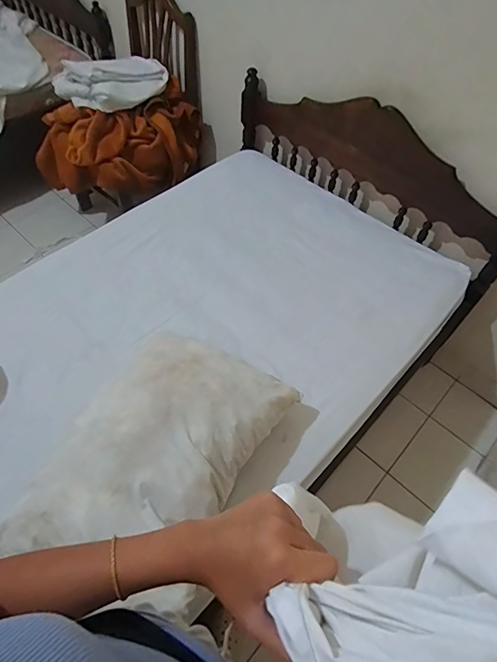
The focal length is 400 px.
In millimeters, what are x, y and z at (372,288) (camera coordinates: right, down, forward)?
(371, -127, 1206)

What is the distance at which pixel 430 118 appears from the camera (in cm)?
117.3

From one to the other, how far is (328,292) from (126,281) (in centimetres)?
61.1

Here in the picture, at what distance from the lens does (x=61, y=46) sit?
206.2cm

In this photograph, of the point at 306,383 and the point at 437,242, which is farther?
the point at 437,242

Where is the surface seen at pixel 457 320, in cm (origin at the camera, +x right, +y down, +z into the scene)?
(70.4, -3.4, 135.5)

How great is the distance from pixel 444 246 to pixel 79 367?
121.6cm

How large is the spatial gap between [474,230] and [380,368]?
0.551m

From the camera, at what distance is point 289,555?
28.2cm

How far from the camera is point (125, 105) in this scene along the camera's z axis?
1587mm

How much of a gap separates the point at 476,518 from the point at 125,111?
1782 mm

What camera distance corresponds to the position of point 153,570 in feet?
1.076

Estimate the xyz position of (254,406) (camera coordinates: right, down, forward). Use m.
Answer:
(0.012, 0.157, 0.836)

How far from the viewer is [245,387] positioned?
84.9cm

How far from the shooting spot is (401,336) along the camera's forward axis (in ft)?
3.656

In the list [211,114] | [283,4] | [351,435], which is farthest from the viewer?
[211,114]

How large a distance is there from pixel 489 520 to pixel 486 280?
1213mm

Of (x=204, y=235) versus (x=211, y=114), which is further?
(x=211, y=114)

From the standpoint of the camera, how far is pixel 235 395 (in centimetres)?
83.0

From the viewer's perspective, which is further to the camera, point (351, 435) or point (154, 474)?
point (351, 435)

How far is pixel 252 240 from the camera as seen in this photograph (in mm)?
1315

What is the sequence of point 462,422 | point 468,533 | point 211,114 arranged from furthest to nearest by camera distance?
point 211,114, point 462,422, point 468,533

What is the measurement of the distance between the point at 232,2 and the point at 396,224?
0.967m
